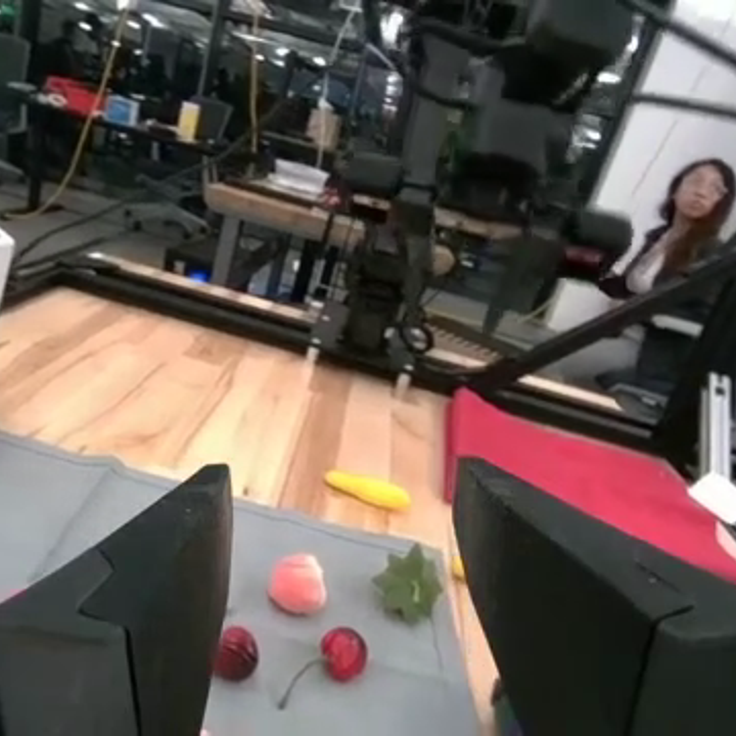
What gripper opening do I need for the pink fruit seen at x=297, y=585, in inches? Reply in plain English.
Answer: The width of the pink fruit seen at x=297, y=585 is 1.2 inches.
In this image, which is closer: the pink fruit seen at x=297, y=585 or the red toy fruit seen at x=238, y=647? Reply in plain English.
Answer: Between the red toy fruit seen at x=238, y=647 and the pink fruit seen at x=297, y=585, the nearer to the camera turns out to be the red toy fruit.
